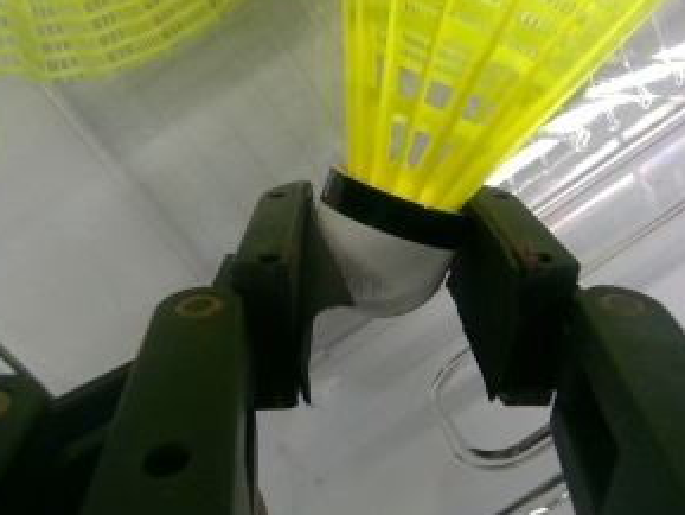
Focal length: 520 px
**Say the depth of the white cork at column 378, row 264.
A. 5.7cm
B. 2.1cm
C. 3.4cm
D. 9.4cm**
D.

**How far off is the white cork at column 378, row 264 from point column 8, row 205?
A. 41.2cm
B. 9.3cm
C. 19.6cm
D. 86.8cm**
B.

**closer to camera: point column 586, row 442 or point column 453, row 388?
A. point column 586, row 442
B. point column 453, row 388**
A.

